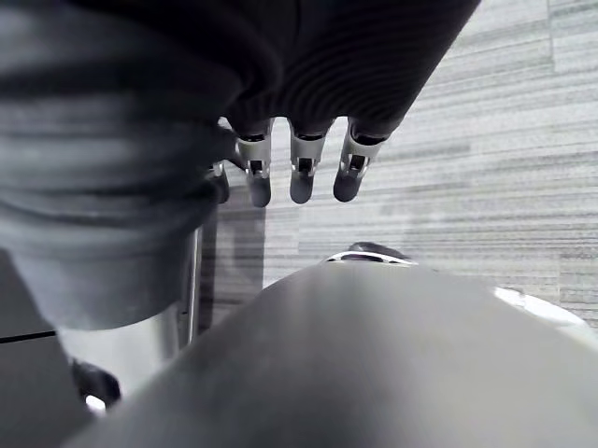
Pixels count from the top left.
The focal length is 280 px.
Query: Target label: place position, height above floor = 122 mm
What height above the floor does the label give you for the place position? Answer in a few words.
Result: 122 mm
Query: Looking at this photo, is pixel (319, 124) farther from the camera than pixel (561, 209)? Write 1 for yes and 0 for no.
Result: 0
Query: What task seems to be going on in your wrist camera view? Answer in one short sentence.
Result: No clear task is under way; the robot hand just seems to be held above the floor.
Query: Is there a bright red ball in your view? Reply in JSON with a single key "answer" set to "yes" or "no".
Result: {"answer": "no"}
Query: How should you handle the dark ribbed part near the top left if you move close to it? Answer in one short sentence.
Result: Move slowly and avoid snagging or pinching its ribbed surface.
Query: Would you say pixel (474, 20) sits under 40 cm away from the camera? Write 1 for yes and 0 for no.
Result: 0
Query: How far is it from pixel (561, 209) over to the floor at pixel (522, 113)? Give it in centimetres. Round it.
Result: 18 cm
